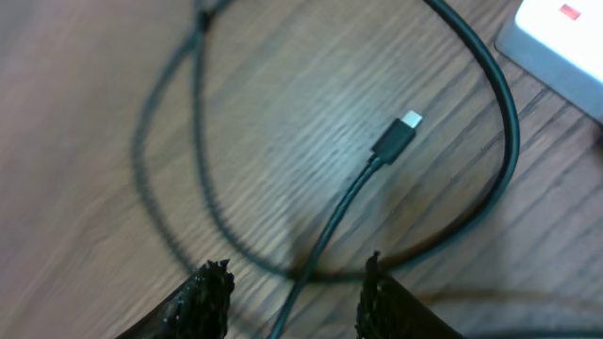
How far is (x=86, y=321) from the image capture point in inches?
7.78

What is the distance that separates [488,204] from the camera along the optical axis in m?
0.14

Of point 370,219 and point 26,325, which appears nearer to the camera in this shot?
point 370,219

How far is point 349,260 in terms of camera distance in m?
0.15

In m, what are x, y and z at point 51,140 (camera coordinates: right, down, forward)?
(-0.173, -0.019, 0.212)

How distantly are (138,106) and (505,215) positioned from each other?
0.21m

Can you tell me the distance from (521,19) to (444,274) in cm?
11.0

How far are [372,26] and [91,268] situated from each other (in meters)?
0.23

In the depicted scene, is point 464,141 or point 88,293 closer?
point 464,141

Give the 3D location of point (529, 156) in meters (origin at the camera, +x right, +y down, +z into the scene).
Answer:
(0.102, -0.005, 0.134)

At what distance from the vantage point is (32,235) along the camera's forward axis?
21.3cm

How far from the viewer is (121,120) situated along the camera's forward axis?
19.6cm

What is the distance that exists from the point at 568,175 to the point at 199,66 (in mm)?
193

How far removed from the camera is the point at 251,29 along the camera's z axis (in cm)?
17.3

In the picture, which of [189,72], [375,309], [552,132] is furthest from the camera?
[189,72]

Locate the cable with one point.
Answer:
(330, 226)

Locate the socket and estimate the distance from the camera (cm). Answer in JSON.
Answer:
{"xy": [565, 33], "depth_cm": 10.9}

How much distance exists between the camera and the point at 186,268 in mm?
178

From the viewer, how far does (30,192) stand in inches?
8.48
